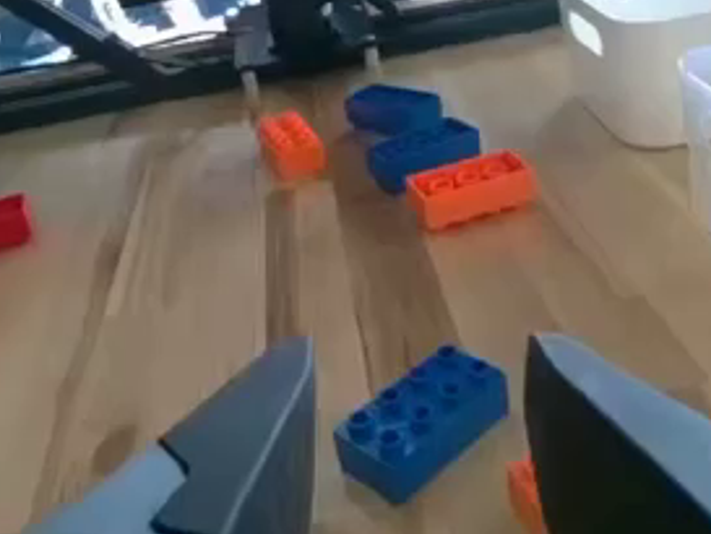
Prompt: How wide must the gripper open to fit around the blue block at pixel 418,415?
Response: 3.7cm.

Prompt: Length of the blue block at pixel 418,415?
Response: 6.9cm.

Prompt: How far is the blue block at pixel 418,415 from me, looking through this camera?
Response: 31.2cm.

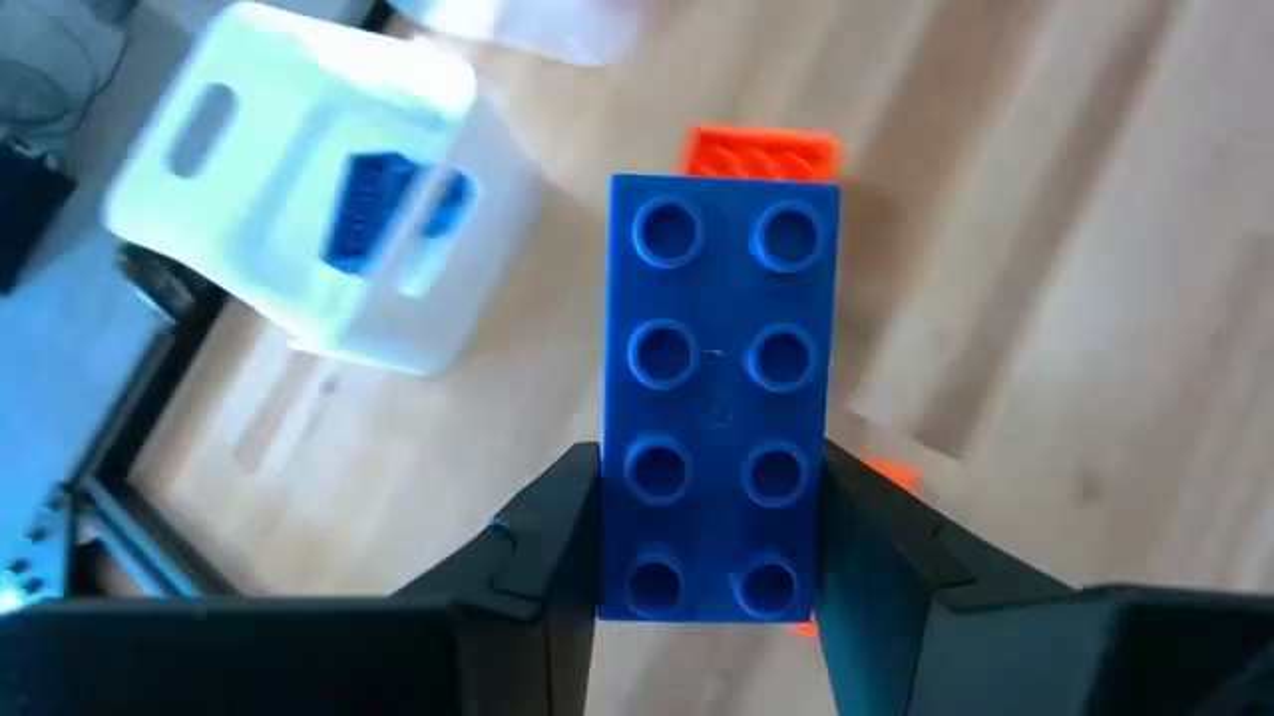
Prompt: How far is the blue block at pixel 721,378 from me, looking through this camera?
Response: 8.9cm.

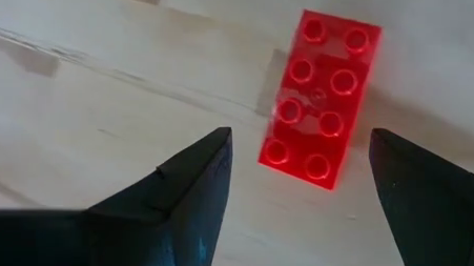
Prompt: How far is the red block at pixel 321,99 from me, looking through this camera?
Response: 12.6cm.

